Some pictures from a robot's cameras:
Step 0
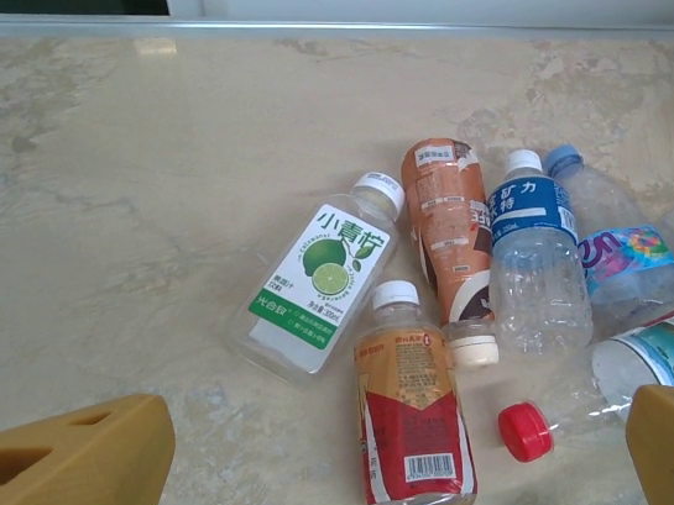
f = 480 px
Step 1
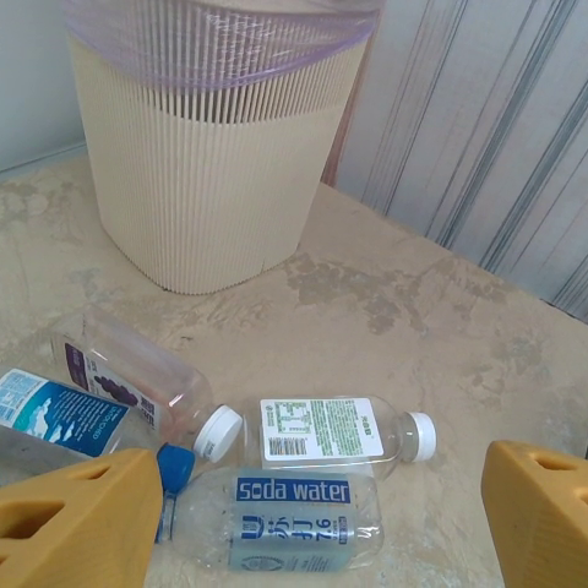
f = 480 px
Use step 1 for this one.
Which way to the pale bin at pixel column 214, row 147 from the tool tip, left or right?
Hmm, left.
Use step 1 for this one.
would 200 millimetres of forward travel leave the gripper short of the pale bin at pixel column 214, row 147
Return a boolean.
true
